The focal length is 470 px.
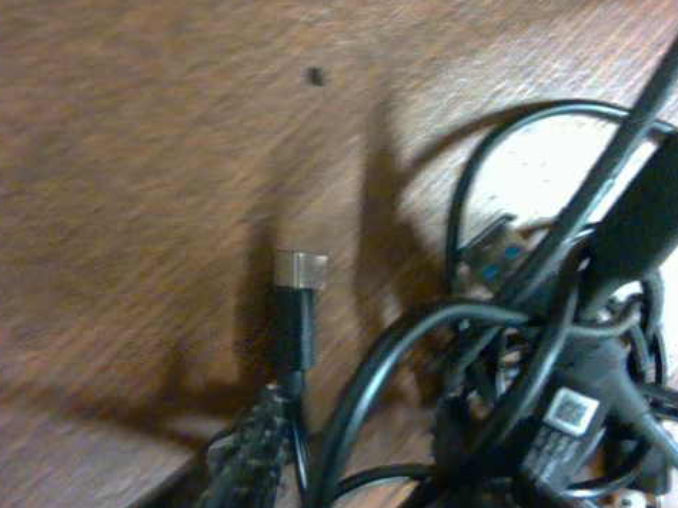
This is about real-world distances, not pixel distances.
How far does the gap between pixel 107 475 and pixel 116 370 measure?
0.022 meters

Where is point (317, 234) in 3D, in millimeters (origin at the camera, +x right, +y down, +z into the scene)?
(-4, -4, 99)

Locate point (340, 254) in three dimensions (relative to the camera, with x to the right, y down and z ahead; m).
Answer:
(0.000, 0.000, 0.101)

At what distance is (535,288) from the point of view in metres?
0.079

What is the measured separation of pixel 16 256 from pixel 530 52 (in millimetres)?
116

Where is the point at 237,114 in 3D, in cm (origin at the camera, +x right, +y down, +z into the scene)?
(-2.0, -2.7, 9.2)

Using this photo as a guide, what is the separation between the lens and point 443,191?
106 millimetres

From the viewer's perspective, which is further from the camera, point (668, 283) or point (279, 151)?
point (668, 283)

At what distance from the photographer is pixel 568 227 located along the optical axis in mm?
75

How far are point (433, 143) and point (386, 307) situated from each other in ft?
0.127

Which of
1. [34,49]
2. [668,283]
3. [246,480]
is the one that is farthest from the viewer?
[668,283]

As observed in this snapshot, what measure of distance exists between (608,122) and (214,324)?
0.109m

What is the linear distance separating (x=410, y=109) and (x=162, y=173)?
0.174 ft

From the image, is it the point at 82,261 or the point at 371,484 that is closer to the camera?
the point at 82,261

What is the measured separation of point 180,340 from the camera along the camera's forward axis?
94 mm

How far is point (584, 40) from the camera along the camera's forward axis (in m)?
0.111

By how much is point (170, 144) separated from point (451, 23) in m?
0.066

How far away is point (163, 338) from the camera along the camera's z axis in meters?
0.094

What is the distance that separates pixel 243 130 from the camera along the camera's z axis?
9.3 centimetres

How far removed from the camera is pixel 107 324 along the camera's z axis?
0.297 feet

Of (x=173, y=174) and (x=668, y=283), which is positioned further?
(x=668, y=283)

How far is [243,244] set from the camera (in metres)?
0.095

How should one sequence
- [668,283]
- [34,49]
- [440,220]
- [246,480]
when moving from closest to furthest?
1. [246,480]
2. [34,49]
3. [440,220]
4. [668,283]
